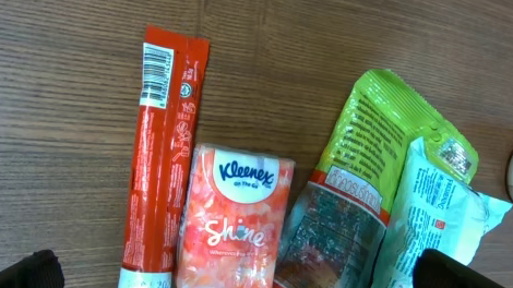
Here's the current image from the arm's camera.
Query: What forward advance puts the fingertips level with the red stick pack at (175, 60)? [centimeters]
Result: The red stick pack at (175, 60) is 11.7 centimetres ahead.
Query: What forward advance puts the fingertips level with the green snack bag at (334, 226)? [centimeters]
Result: The green snack bag at (334, 226) is 9.4 centimetres ahead.
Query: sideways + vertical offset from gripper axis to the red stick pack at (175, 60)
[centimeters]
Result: Approximately 3.4 centimetres left and 2.9 centimetres up.
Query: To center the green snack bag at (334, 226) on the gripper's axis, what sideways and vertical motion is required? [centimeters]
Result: In gripper coordinates, pointing the fingers straight at the green snack bag at (334, 226) calls for a shift of 5.6 centimetres right and 6.2 centimetres down.
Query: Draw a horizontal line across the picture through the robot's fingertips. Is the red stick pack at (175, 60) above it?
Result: Yes.
